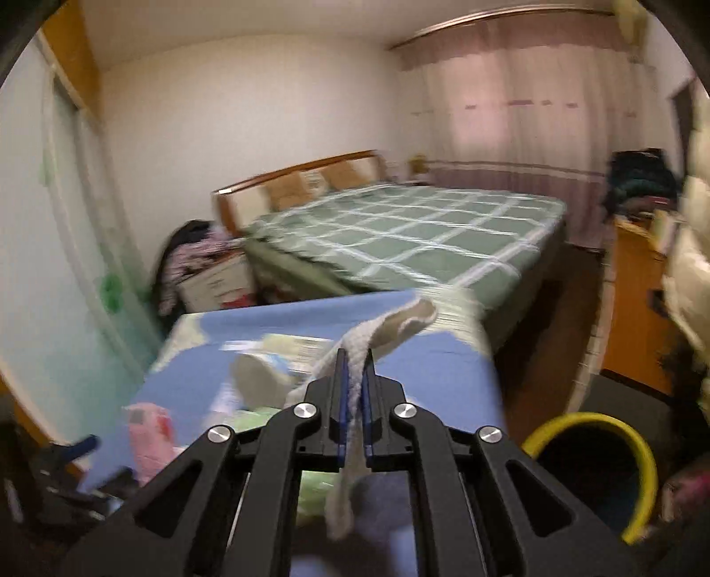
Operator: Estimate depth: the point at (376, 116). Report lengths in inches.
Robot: The depth is 114.0 in.
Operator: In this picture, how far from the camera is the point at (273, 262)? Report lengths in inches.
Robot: Roughly 65.9 in from the viewpoint.
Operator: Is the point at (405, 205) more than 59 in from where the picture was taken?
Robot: Yes.
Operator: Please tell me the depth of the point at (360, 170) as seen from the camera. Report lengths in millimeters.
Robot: About 2841 mm.
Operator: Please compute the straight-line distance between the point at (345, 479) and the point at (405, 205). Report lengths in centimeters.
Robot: Best guess: 212.2 cm.
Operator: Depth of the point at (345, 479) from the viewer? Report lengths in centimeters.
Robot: I'd estimate 12.2 cm.
